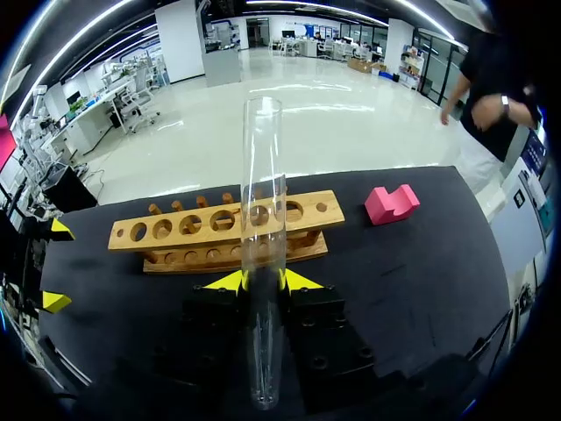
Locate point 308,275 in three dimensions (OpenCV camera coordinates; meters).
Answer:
(0.046, 0.083, 0.202)

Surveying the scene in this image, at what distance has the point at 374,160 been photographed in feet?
5.208

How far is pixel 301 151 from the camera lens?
1.648m

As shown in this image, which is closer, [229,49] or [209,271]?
[209,271]

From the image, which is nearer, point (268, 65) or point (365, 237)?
point (365, 237)

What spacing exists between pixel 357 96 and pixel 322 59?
3.265 m

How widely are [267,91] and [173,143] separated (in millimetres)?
1716

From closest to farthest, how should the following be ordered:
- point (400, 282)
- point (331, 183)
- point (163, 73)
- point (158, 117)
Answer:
point (400, 282)
point (331, 183)
point (158, 117)
point (163, 73)

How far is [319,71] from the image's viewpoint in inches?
134.33

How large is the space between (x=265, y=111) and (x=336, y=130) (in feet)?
6.856

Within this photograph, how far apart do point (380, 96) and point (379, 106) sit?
0.665 m

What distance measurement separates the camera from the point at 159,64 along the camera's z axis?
9.843ft

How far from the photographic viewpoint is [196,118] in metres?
2.115

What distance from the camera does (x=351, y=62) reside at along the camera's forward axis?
12.791 ft

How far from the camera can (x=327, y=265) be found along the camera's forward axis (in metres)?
0.208

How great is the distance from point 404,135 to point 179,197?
2752 mm

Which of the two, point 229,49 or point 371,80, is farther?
point 371,80

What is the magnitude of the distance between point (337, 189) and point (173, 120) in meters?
2.635

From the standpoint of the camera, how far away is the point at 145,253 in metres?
0.177

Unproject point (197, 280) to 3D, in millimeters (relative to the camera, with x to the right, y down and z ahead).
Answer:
(-86, 92, 199)

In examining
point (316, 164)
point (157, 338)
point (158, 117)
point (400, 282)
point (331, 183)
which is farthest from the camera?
point (158, 117)

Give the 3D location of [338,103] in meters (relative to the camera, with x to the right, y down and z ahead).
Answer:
(1.046, -1.527, 2.358)

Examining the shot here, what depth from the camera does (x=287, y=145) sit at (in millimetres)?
1706
